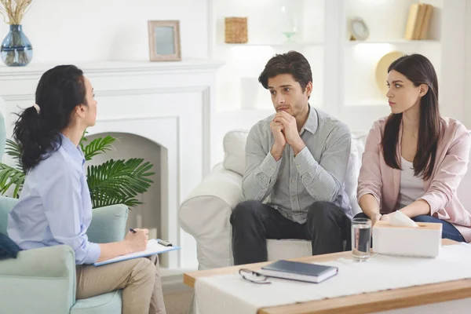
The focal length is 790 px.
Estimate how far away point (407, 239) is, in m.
2.52
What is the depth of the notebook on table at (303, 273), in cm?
228.5
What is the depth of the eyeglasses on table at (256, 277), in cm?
228.3
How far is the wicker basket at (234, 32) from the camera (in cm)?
463.3
